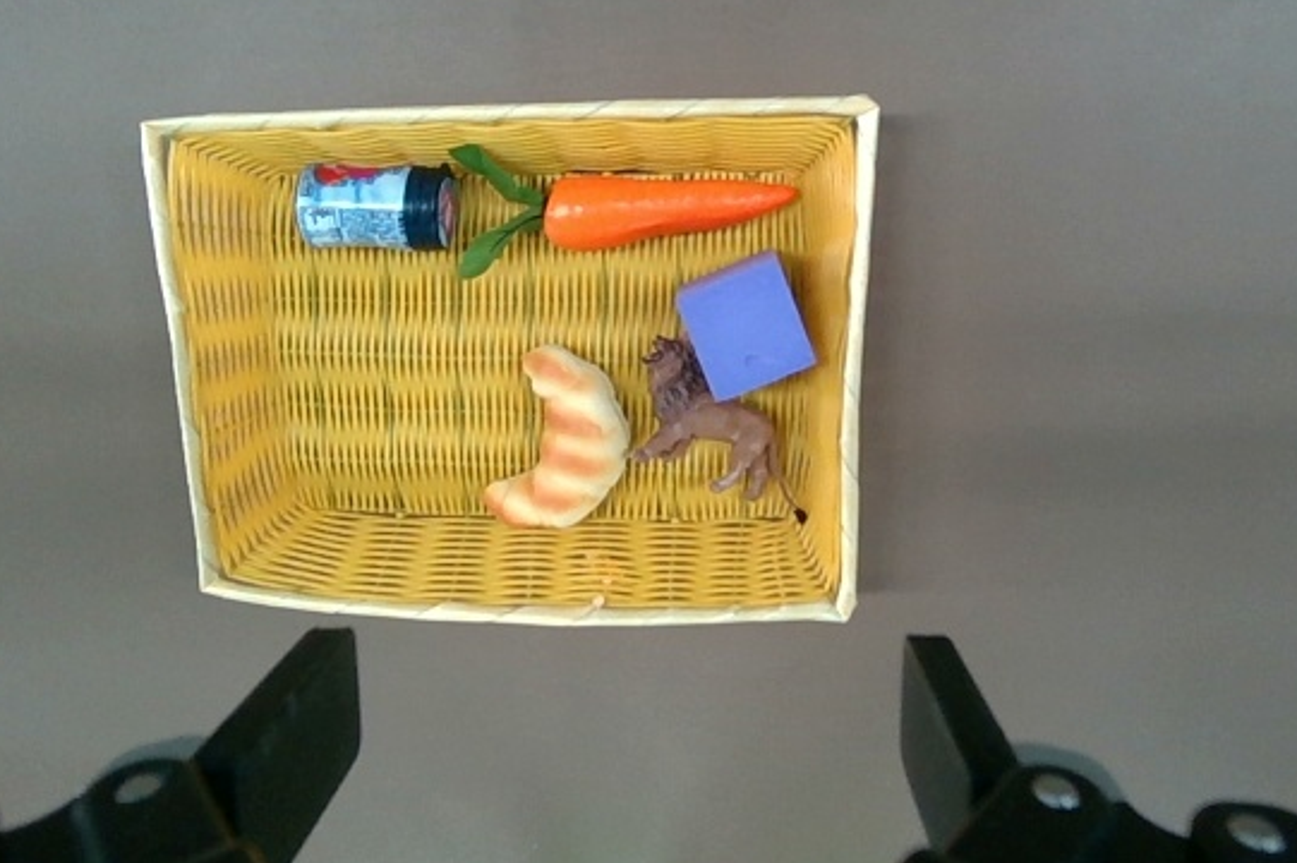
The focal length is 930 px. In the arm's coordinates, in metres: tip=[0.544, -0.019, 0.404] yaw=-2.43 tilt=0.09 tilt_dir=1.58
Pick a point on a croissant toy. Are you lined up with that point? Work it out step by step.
Croissant toy: pixel (586, 435)
Going straight down, the gripper lands at: (710, 312)
Error right in the picture ≈ -0.075 m
Error up in the picture ≈ -0.076 m
Picture right, in the arm's axes = (cos(yaw), sin(yaw)) = (cos(-2.43), sin(-2.43)) = (-0.757, -0.653)
Picture up, in the arm's axes = (-sin(yaw), cos(yaw)) = (0.653, -0.757)
Move = error right * picture right + error up * picture up = -0.075 * (-0.757, -0.653) + (-0.076) * (0.653, -0.757) = (0.007, 0.107) m
Target = tip + move = (0.544, -0.019) + (0.007, 0.107) = (0.551, 0.088) m
Distance to move = sqrt(0.007^2 + 0.107^2) = 0.107 m
Lined up (within 0.02 m)? 0.107 >= 0.02, so no
